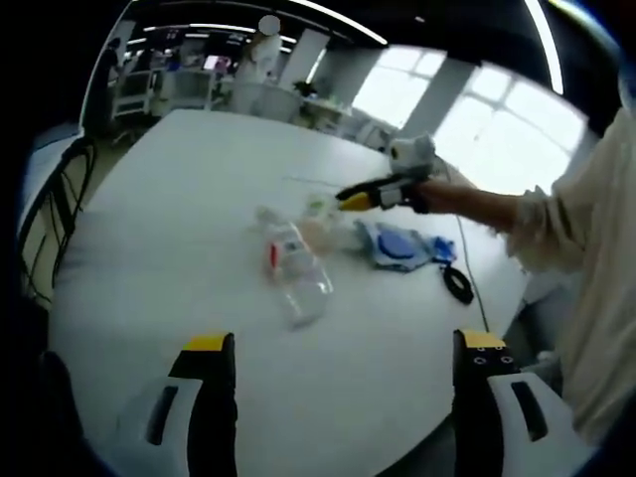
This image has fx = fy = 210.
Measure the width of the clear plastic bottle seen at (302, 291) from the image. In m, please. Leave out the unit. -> 0.060
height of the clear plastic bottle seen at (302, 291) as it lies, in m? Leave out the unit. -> 0.056
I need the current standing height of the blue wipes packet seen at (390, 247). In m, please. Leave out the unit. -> 0.031
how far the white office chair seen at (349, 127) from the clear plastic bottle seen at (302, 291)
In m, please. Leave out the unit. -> 3.038
